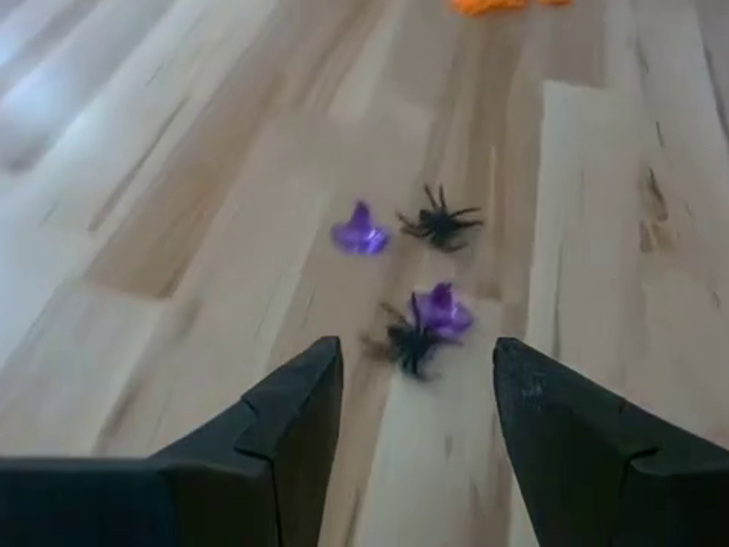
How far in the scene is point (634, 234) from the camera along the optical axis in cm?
20.4

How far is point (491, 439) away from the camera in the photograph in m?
0.158

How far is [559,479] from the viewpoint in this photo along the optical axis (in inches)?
2.96

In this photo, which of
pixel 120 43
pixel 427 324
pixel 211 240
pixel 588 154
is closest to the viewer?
pixel 427 324

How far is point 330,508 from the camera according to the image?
0.147 m

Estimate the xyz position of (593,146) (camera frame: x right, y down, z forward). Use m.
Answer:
(0.111, -0.061, 0.234)

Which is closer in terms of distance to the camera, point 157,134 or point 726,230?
point 726,230

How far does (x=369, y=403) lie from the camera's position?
164mm

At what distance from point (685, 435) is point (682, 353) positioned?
5.21 inches

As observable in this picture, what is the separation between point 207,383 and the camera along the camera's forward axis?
16.8 cm

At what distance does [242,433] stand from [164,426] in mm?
111

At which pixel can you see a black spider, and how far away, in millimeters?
(413, 348), 175 millimeters

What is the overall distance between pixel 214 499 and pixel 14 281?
0.635 feet

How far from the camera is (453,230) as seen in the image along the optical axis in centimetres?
20.5

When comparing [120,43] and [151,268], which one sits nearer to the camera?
[151,268]

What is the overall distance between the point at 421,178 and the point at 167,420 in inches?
5.56

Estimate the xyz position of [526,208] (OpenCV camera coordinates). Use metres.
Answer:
(0.070, -0.028, 0.212)

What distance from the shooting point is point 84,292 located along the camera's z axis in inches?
7.41
